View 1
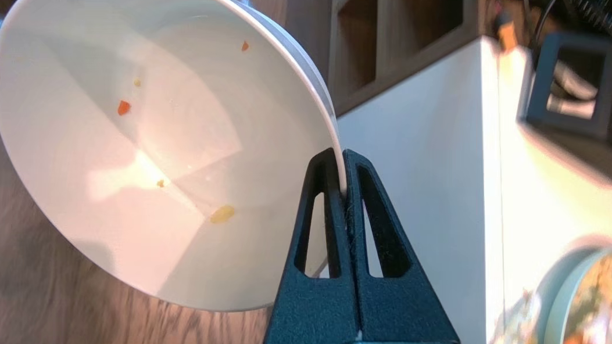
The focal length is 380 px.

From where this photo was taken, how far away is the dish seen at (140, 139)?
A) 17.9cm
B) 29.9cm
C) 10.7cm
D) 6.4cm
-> A
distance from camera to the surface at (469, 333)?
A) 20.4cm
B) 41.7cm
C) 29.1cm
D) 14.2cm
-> C
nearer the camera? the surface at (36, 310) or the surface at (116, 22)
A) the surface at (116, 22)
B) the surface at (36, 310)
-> A
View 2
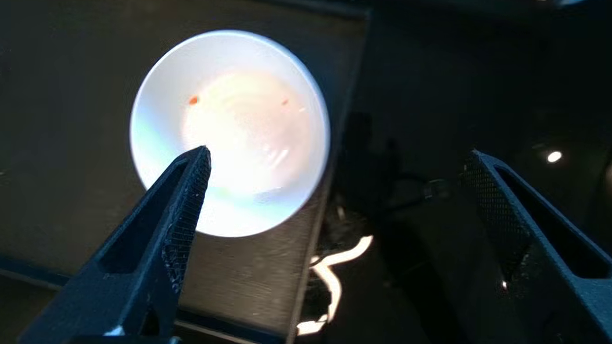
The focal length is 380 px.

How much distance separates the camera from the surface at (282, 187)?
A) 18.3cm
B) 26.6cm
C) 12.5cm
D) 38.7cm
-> B
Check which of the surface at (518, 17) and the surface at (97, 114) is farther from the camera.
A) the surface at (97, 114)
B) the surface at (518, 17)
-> A
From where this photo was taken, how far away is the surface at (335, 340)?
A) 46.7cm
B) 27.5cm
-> B
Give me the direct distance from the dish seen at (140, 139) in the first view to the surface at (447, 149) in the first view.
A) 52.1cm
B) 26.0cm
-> B
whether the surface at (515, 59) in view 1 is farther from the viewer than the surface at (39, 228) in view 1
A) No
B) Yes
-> A
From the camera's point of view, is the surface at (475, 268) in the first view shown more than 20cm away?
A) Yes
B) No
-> A
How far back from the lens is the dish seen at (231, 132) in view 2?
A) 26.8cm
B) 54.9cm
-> A
